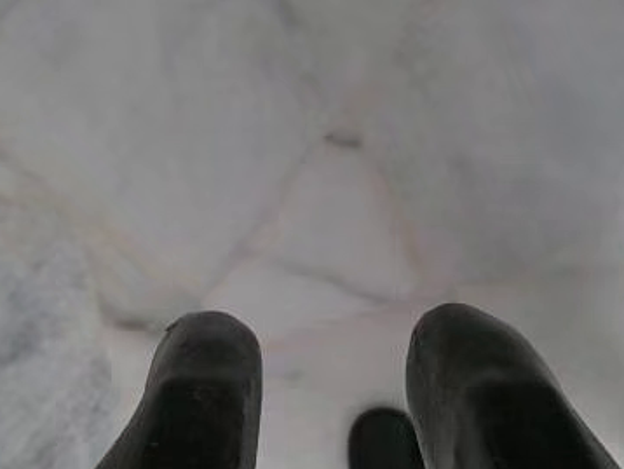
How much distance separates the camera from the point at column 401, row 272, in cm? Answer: 64.0 centimetres
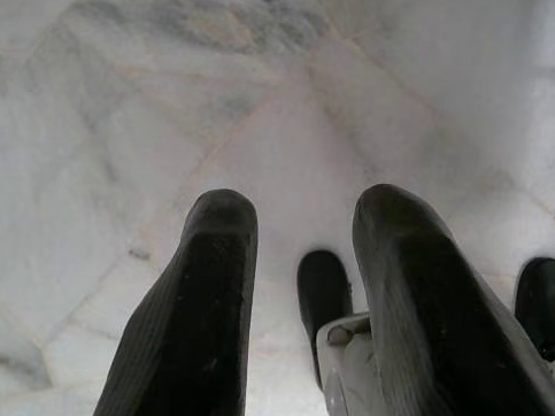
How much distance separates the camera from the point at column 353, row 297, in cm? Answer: 65.2 centimetres
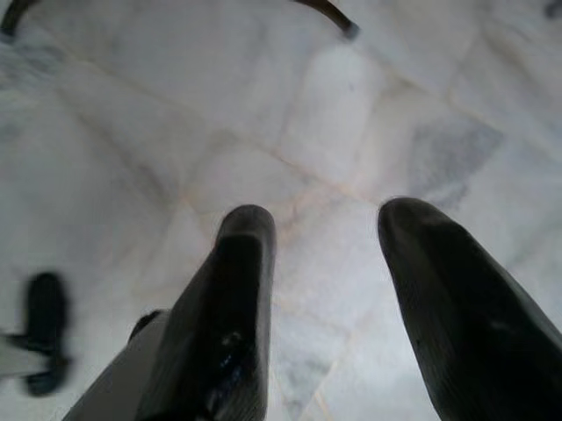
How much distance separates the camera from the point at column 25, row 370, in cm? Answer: 55.0 centimetres
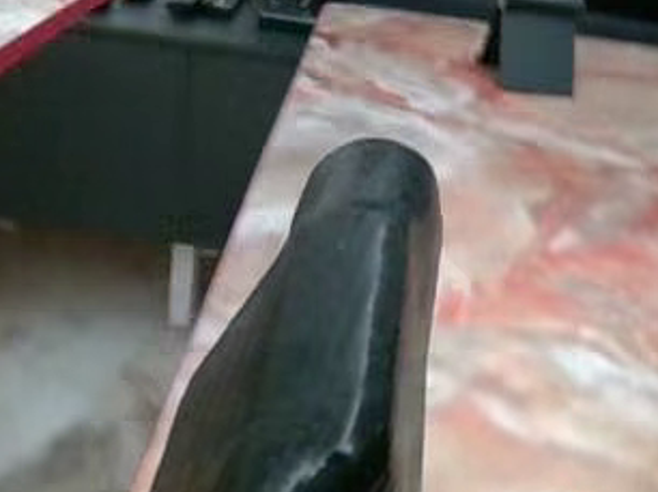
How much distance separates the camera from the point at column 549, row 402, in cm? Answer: 32.7 centimetres
